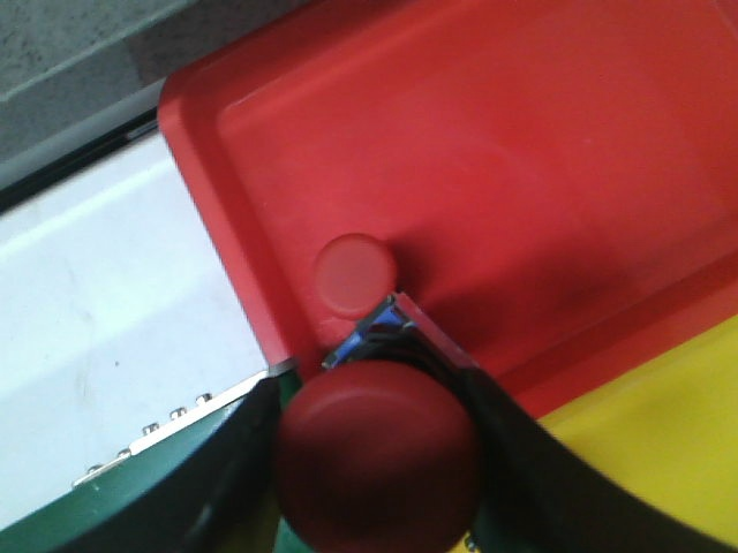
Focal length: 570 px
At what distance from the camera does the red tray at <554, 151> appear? 32.2 centimeters.
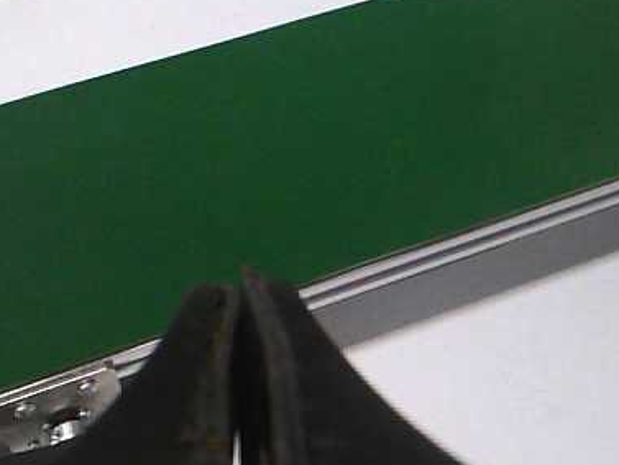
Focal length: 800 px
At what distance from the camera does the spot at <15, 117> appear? 37.9 centimeters.
